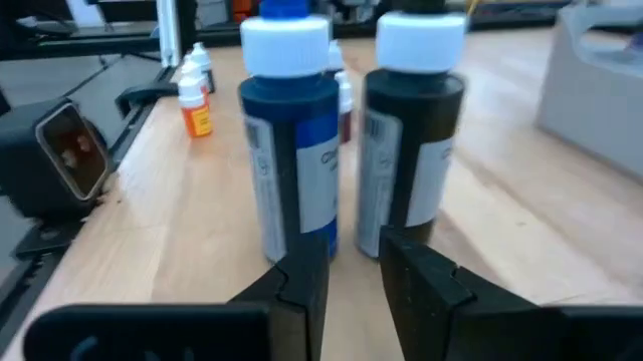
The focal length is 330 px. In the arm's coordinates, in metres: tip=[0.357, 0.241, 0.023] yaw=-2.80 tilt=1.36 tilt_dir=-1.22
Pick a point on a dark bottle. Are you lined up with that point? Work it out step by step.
Dark bottle: pixel (414, 91)
Where the gripper would land if lowered straight down: (355, 300)
Error right in the picture ≈ 0.019 m
Error up in the picture ≈ 0.015 m
Picture right, in the arm's axes = (cos(yaw), sin(yaw)) = (cos(-2.80), sin(-2.80)) = (-0.942, -0.335)
Picture up, in the arm's axes = (-sin(yaw), cos(yaw)) = (0.335, -0.942)
Move = error right × picture right + error up × picture up = 0.019 × (-0.942, -0.335) + 0.015 × (0.335, -0.942) = (-0.013, -0.020) m
Target = tip + move = (0.357, 0.241) + (-0.013, -0.020) = (0.344, 0.221) m
Length of the move = √((-0.013)² + (-0.020)²) = 0.024 m
Lined up (within 0.02 m)? 0.024 ≥ 0.02, so no
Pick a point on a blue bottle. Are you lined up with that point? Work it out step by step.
Blue bottle: pixel (288, 93)
Where the gripper would land if lowered straight down: (355, 300)
Error right in the picture ≈ -0.019 m
Error up in the picture ≈ 0.016 m
Picture right, in the arm's axes = (cos(yaw), sin(yaw)) = (cos(-2.80), sin(-2.80)) = (-0.942, -0.335)
Picture up, in the arm's axes = (-sin(yaw), cos(yaw)) = (0.335, -0.942)
Move = error right × picture right + error up × picture up = -0.019 × (-0.942, -0.335) + 0.016 × (0.335, -0.942) = (0.023, -0.009) m
Target = tip + move = (0.357, 0.241) + (0.023, -0.009) = (0.380, 0.232) m
Length of the move = √(0.023² + (-0.009)²) = 0.025 m
Lined up (within 0.02 m)? 0.025 ≥ 0.02, so no
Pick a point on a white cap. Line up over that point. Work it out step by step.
White cap: pixel (420, 39)
Where the gripper would land if lowered straight down: (355, 300)
Error right in the picture ≈ 0.020 m
Error up in the picture ≈ 0.016 m
Picture right, in the arm's axes = (cos(yaw), sin(yaw)) = (cos(-2.80), sin(-2.80)) = (-0.942, -0.335)
Picture up, in the arm's axes = (-sin(yaw), cos(yaw)) = (0.335, -0.942)
Move = error right × picture right + error up × picture up = 0.020 × (-0.942, -0.335) + 0.016 × (0.335, -0.942) = (-0.013, -0.022) m
Target = tip + move = (0.357, 0.241) + (-0.013, -0.022) = (0.344, 0.219) m
Length of the move = √((-0.013)² + (-0.022)²) = 0.026 m
Lined up to begin with (within 0.02 m)? 0.026 ≥ 0.02, so no
